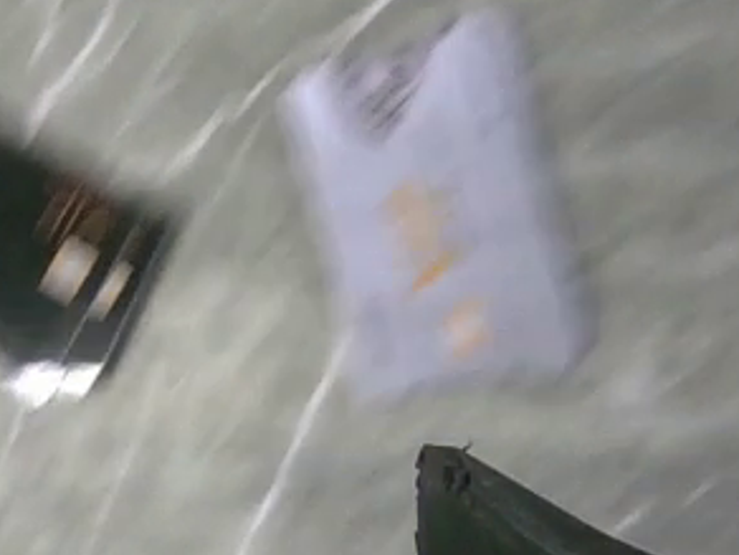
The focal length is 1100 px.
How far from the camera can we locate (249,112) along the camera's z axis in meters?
0.306

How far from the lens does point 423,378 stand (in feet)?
0.938

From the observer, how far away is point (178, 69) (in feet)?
1.015

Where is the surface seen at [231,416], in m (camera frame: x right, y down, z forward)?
(-0.038, 0.038, 0.297)

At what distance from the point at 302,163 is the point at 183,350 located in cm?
6.0

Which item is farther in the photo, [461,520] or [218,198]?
[218,198]

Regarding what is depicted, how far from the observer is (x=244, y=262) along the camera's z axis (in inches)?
11.86

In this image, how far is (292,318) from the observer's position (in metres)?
0.298

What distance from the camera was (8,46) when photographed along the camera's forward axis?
31.5 centimetres

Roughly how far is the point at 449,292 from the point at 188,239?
0.072 meters

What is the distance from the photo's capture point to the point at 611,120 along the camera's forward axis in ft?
0.972

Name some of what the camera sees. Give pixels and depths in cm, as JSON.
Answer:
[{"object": "pale card", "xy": [439, 201], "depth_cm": 29.0}]

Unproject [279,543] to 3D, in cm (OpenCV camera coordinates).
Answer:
(-2.4, 7.1, 29.2)

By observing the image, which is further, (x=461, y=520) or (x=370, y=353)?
(x=370, y=353)

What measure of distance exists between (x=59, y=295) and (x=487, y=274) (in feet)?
0.377

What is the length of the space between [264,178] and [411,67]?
0.157ft

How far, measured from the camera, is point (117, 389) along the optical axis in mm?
301
